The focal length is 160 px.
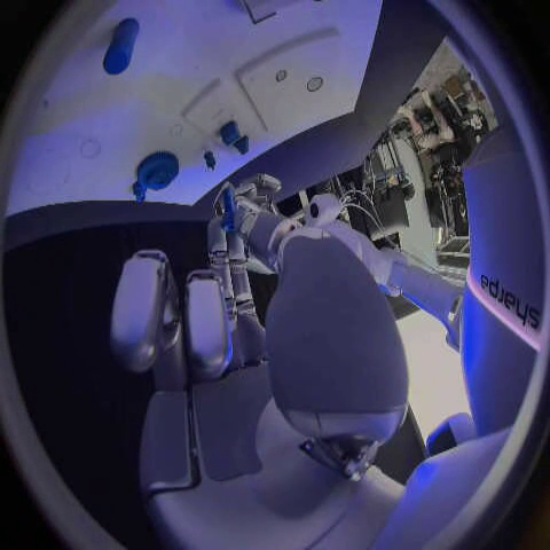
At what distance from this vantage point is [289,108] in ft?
0.55

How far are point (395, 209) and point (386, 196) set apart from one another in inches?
5.15

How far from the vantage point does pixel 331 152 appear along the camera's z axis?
36.4cm

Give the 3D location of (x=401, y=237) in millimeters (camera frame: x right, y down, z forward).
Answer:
(2320, -529, 2136)

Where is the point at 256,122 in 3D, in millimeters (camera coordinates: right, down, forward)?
(-20, -173, 177)

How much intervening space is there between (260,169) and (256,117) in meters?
0.16

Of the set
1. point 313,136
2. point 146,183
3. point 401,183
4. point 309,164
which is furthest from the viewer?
point 401,183

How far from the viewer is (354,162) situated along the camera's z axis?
0.48m

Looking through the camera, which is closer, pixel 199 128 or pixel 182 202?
pixel 199 128

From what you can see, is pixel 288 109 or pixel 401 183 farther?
pixel 401 183

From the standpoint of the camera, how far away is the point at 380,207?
47.65 inches

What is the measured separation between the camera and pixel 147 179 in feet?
0.52

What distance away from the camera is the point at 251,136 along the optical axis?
206mm

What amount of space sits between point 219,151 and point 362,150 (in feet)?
1.49

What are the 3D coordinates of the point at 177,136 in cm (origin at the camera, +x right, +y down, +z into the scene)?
(-11.5, -13.6, 14.1)

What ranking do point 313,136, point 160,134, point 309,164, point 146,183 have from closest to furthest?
point 160,134
point 146,183
point 313,136
point 309,164

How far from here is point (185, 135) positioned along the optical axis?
0.15 metres

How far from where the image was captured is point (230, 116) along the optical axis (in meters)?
0.15

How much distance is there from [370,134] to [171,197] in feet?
1.65

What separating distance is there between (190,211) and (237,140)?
243 mm

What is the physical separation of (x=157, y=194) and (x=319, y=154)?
38.2 cm

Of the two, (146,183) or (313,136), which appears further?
(313,136)

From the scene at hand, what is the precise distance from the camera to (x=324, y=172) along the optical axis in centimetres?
50.3
